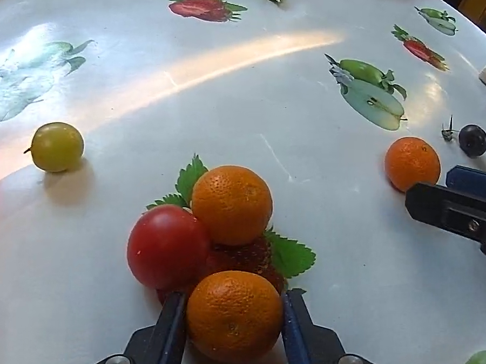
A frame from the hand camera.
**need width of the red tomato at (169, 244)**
The red tomato at (169, 244): about 3.1cm.

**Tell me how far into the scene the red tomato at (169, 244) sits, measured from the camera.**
It's roughly 12.1cm from the lens.

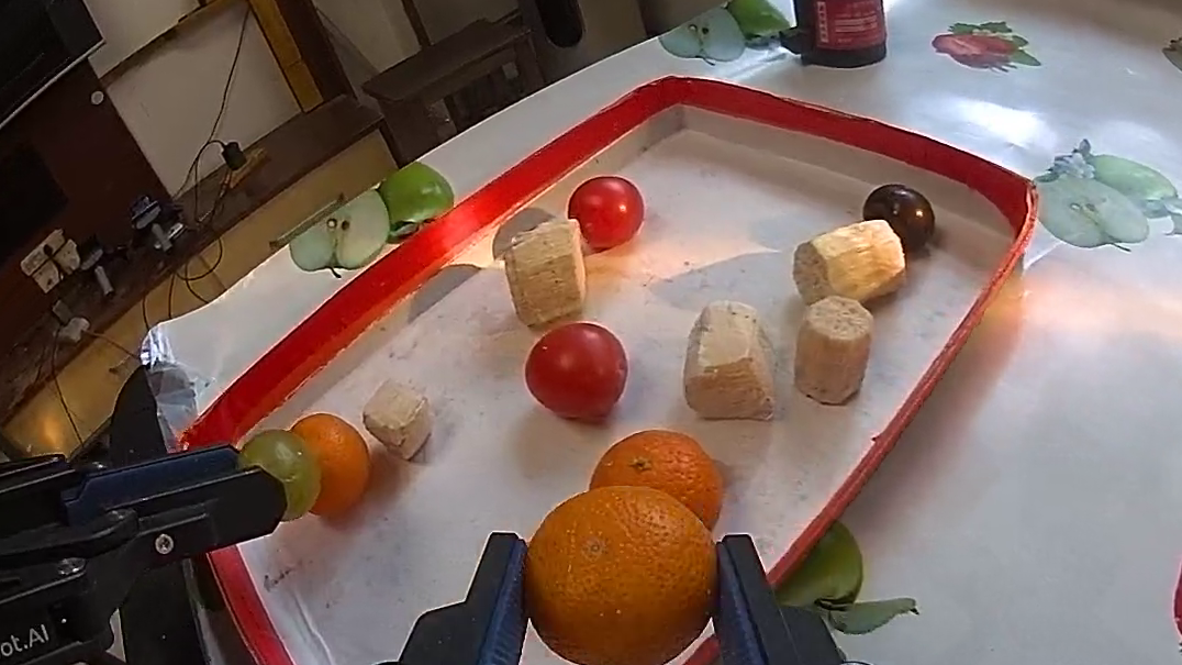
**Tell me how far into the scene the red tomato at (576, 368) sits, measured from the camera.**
It's roughly 21.4cm from the lens.

